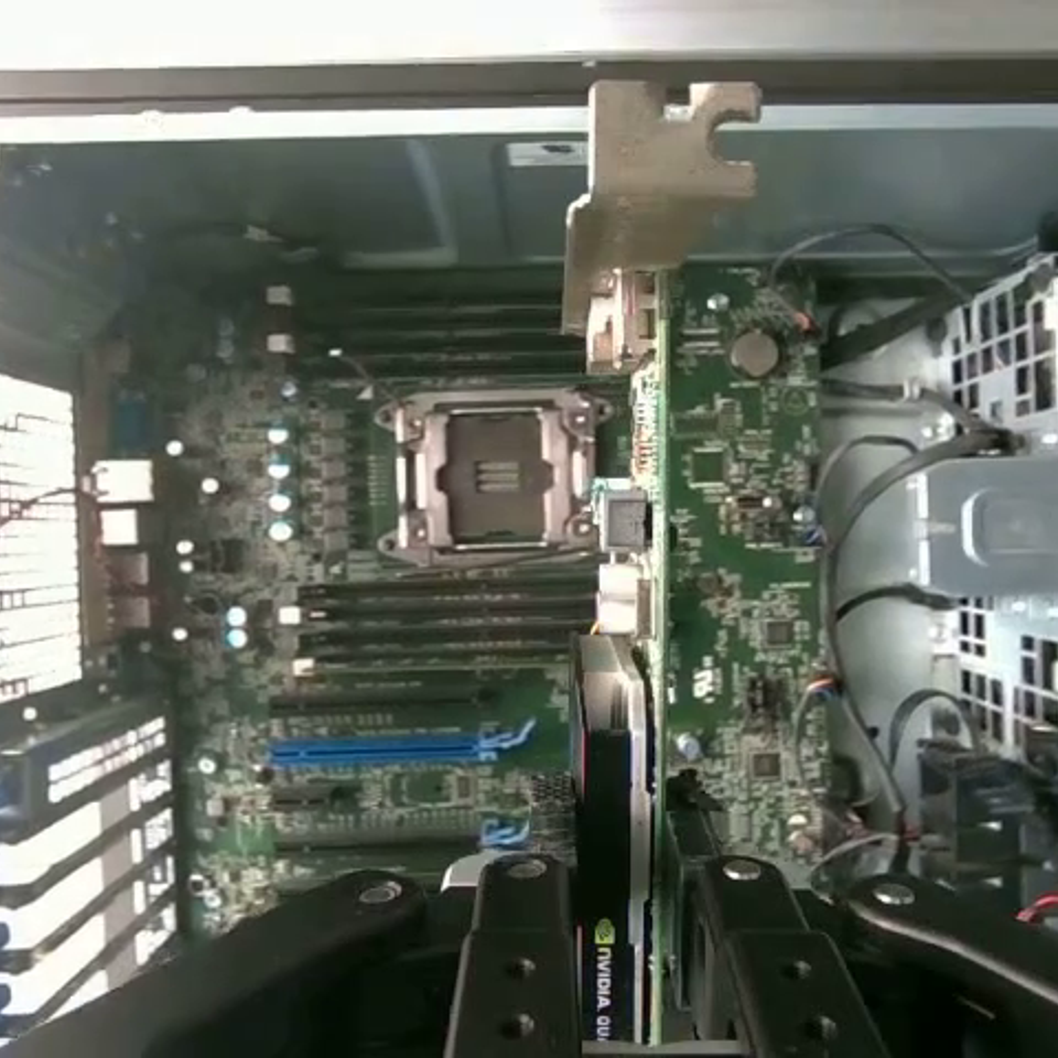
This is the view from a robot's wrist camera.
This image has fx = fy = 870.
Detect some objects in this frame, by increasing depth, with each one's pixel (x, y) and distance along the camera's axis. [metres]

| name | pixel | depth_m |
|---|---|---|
| black cable | [986, 439] | 0.322 |
| black cable | [904, 713] | 0.367 |
| green motherboard | [347, 704] | 0.373 |
| black RAM slot | [395, 633] | 0.374 |
| blue PCIe slot | [455, 748] | 0.374 |
| black RAM slot | [571, 605] | 0.375 |
| black RAM slot | [380, 347] | 0.375 |
| black RAM slot | [521, 644] | 0.375 |
| black RAM slot | [583, 576] | 0.377 |
| black cable | [836, 697] | 0.386 |
| black cable | [913, 594] | 0.390 |
| black cable | [891, 393] | 0.396 |
| black cable | [862, 340] | 0.397 |

